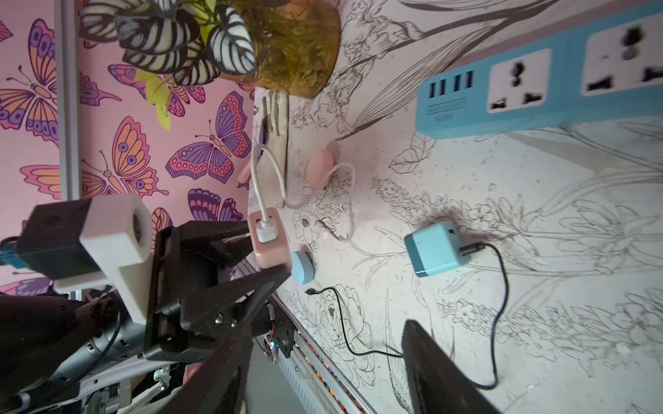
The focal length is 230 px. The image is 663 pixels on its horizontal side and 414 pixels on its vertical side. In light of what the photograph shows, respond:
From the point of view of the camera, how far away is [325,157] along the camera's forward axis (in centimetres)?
36.2

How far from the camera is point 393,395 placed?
0.284 metres

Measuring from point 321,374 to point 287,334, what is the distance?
11.1 cm

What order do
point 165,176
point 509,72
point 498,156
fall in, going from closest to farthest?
point 509,72 → point 498,156 → point 165,176

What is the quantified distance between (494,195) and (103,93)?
2.616 feet

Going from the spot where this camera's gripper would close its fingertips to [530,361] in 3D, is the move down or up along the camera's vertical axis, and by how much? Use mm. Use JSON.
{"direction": "down", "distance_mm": 65}

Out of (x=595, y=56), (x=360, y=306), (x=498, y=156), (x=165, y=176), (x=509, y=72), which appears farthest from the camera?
(x=165, y=176)

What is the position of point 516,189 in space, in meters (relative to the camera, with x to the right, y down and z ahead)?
(0.156, -0.010, 0.190)

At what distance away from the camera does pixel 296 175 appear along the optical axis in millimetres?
472

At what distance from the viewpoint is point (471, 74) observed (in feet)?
0.621

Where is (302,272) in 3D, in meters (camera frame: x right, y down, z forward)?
(-0.041, 0.113, 0.408)

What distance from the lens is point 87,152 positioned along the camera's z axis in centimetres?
55.4

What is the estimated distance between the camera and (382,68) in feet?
0.985

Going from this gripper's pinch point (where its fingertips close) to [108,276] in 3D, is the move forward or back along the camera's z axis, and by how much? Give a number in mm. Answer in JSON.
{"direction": "forward", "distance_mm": 37}

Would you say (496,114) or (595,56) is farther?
(496,114)

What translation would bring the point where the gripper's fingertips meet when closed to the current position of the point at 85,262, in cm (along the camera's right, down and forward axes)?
(-12.7, -2.1, 2.7)

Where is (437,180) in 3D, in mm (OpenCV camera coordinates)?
(117, -22, 242)

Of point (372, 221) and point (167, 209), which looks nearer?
point (372, 221)

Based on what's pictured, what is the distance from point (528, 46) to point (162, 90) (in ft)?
1.306

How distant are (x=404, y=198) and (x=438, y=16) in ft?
0.592

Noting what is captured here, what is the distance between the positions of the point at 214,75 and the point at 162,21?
0.069 m

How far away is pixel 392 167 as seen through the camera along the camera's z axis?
28.7cm

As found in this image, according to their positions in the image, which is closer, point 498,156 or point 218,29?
point 498,156

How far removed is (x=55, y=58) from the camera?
0.499 m

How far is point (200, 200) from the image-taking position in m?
0.711

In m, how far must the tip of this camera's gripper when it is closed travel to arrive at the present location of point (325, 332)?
0.337

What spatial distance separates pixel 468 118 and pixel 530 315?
0.503 feet
